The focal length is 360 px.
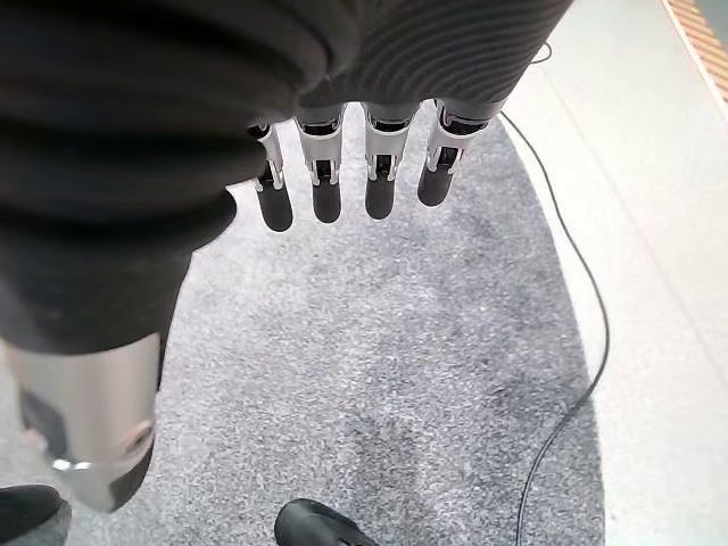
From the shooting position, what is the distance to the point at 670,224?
699 mm

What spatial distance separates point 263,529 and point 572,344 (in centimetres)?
53.9

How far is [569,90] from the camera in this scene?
93.4cm

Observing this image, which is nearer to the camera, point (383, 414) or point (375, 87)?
point (375, 87)

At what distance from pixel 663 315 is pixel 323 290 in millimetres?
579

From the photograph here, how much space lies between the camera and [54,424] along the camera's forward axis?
55 mm

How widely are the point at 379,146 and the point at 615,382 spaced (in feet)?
1.930

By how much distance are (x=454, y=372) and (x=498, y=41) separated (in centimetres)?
54.5

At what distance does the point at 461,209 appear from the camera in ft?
2.434

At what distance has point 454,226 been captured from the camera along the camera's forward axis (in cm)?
72.0

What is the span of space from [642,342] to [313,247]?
23.04 inches

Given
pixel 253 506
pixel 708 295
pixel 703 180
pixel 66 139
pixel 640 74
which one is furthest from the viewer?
pixel 640 74

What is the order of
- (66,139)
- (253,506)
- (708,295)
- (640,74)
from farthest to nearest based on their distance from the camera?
(640,74), (708,295), (253,506), (66,139)

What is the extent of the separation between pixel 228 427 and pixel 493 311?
473mm

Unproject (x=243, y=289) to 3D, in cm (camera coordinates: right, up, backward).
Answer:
(-19.9, 0.6, -66.7)

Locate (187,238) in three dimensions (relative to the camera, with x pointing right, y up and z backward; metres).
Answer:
(-0.024, 0.008, -0.053)

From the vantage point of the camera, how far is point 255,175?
63mm

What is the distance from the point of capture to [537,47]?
79 mm

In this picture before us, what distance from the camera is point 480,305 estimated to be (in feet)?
2.048

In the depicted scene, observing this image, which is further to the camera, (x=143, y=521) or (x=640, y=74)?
(x=640, y=74)

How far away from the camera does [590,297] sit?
625mm

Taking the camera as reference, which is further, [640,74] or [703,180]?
[640,74]

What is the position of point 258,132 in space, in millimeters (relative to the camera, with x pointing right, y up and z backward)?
(-25, 43, -95)
